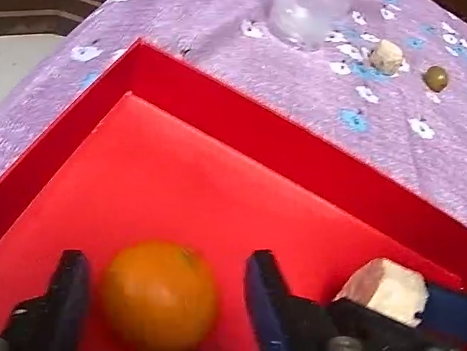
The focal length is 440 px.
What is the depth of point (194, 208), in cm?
19.3
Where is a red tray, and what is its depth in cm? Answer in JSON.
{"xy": [160, 152], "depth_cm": 20.9}
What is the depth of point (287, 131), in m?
0.208
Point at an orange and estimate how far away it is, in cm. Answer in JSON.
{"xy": [160, 296], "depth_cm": 11.6}
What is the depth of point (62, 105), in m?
0.224
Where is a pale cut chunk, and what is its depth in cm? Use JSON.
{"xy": [392, 289], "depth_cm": 13.9}
